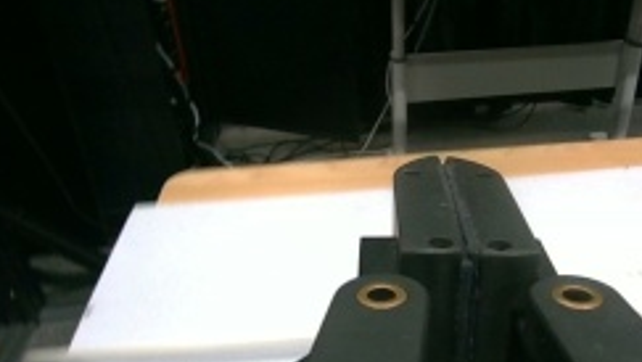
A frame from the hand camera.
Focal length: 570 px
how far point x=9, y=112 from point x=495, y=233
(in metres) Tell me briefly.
Point x=495, y=233 lies at a distance from point x=9, y=112 of about 1.381 m.

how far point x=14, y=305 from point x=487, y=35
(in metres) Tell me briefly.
Point x=487, y=35 lies at a distance from point x=14, y=305 of about 1.736 m.

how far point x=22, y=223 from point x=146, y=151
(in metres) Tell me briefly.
Point x=146, y=151 lies at a distance from point x=22, y=223 of about 0.326 m.

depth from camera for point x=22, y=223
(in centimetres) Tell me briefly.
Point x=22, y=223 is at a depth of 135.9 cm.

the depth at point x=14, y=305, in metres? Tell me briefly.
The camera is separated from point x=14, y=305 by 1.388 m.

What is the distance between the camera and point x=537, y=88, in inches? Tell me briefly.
The depth of point x=537, y=88 is 71.9 in.

